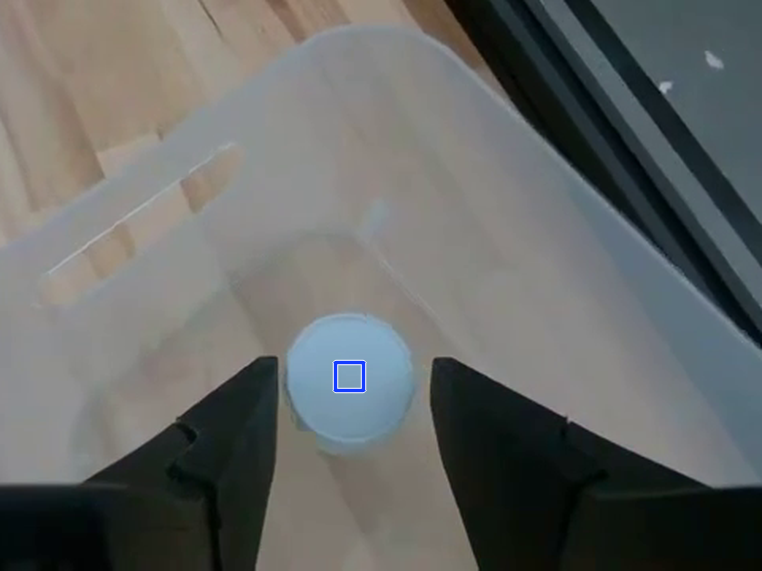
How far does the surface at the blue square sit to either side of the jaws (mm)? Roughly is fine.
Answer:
3mm left
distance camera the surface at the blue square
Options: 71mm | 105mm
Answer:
105mm
